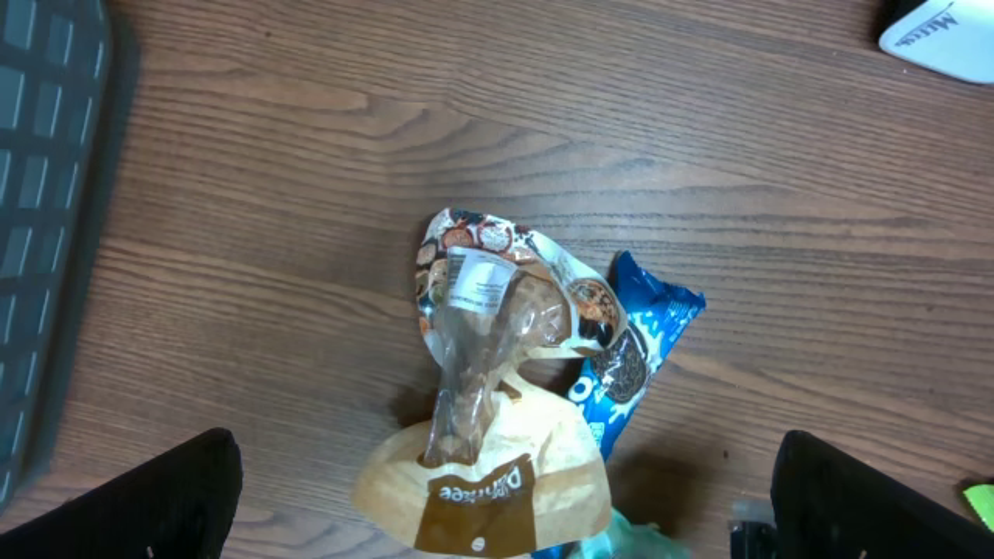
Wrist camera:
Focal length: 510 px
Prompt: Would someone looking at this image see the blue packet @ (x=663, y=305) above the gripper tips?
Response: yes

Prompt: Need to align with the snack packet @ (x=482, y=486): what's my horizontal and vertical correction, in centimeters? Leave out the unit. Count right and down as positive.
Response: (-1, +16)

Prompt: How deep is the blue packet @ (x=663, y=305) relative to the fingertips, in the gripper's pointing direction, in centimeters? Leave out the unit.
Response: 19

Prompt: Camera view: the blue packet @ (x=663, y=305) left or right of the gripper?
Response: right

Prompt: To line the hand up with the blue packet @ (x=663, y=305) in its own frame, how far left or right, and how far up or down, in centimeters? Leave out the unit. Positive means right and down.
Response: (+10, +7)

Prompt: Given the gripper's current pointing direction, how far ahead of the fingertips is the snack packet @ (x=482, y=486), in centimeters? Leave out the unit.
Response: 14

